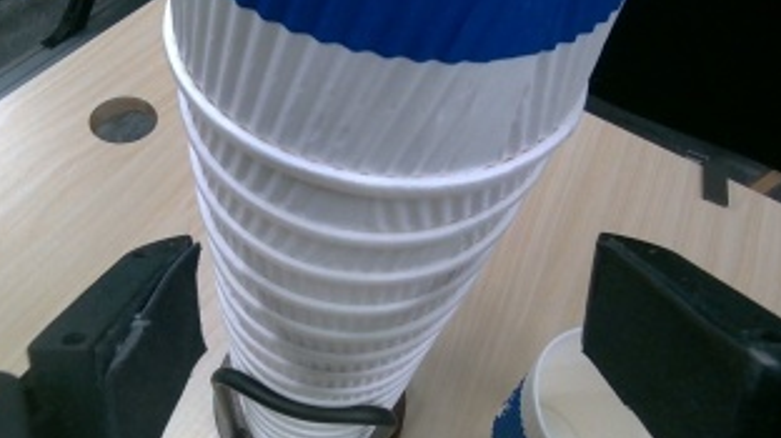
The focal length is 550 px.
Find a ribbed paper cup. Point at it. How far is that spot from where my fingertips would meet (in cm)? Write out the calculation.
Where the fingertips would meet: pixel (387, 268), depth ≈ 11.4 cm
Ribbed paper cup: pixel (381, 98), depth ≈ 7.9 cm
Ahead = object depth − fingertip depth = 7.9 − 11.4 = -3.5 cm
Right of the fingertips ≈ -0.4 cm
Down from the fingertips ≈ -2.7 cm
Total distance = √(ahead² + right² + down²) = √((-3.5)² + (-0.4)² + (-2.7)²) = 4.4 cm
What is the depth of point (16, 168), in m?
0.378
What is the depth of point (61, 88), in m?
0.425
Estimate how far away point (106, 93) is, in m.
0.428
